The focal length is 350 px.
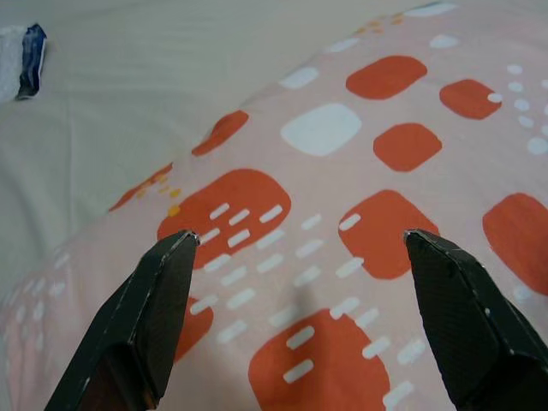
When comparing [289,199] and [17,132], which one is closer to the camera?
[289,199]

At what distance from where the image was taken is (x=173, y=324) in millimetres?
86

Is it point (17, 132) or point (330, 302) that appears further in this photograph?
point (17, 132)

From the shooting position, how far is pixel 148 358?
7.1 centimetres

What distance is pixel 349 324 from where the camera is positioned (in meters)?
0.185

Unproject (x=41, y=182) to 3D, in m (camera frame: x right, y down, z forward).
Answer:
(-0.322, -0.032, 0.454)

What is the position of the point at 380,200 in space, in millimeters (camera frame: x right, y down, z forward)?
(64, -4, 218)

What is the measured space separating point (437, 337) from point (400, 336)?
104 mm

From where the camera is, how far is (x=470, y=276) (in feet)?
0.251

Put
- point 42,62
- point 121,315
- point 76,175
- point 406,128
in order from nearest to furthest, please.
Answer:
point 121,315
point 406,128
point 76,175
point 42,62

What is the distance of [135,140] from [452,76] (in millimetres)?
384

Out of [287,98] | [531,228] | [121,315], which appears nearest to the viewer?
[121,315]

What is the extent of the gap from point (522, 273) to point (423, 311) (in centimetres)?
14.6

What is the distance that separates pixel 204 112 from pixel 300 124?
0.839 ft

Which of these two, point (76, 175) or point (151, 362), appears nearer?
point (151, 362)

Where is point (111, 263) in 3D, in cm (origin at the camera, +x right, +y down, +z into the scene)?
(-11.4, 3.8, 23.0)

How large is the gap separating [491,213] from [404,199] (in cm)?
5.5

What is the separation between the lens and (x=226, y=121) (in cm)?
29.0

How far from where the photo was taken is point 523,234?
8.34 inches

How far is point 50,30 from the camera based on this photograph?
0.626 meters

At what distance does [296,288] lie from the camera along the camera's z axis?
7.75 inches

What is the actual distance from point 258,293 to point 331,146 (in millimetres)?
113

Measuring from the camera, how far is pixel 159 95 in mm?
499
